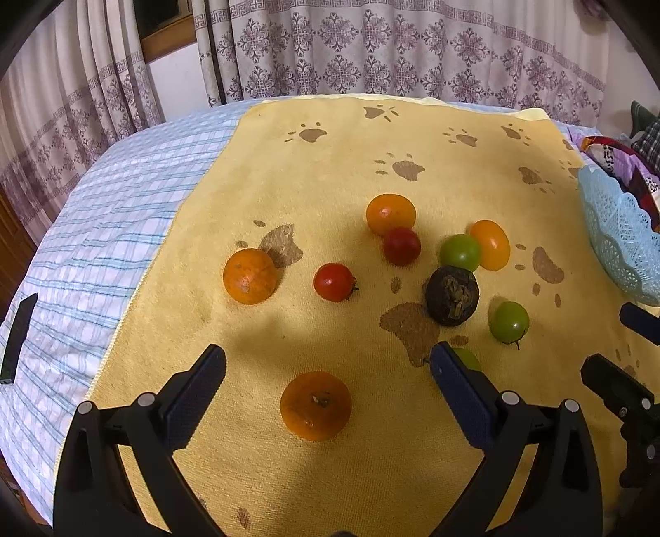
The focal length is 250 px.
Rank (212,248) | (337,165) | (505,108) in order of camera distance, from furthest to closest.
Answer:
(505,108)
(337,165)
(212,248)

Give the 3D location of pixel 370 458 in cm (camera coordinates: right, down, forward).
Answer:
(2.4, 10.3, 11.2)

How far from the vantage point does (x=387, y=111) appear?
357mm

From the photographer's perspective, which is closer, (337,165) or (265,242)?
(265,242)

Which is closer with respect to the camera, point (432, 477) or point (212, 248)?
point (432, 477)

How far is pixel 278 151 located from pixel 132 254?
0.221m

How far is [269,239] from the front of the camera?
20.7cm

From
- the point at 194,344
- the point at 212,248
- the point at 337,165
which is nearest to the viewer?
the point at 194,344

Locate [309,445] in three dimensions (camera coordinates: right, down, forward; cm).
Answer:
(-1.0, 9.6, 11.9)

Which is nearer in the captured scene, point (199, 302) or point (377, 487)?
point (377, 487)

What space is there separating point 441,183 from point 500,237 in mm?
106

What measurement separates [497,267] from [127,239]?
1.252 ft

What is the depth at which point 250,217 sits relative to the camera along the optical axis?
0.222 meters

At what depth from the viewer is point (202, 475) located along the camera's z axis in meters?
0.102

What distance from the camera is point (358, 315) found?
167mm

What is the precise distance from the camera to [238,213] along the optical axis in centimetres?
22.7

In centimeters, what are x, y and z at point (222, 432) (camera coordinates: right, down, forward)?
(-6.3, 9.6, 12.2)

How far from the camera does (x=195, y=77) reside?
1.980 ft

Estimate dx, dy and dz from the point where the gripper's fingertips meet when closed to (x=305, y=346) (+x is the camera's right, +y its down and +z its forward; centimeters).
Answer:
(-1.4, 1.2, 2.6)

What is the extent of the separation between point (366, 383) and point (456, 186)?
226mm

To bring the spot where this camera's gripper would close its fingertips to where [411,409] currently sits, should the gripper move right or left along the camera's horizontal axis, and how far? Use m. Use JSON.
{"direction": "right", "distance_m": 0.050}

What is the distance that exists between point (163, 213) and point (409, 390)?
0.307 m

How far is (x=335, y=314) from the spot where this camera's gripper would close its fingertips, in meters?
0.039

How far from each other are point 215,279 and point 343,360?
0.116m

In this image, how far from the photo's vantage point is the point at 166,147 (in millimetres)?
376

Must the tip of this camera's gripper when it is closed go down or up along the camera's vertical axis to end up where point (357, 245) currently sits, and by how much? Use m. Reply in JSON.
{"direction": "up", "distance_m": 0.057}

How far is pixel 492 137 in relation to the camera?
31.4 centimetres
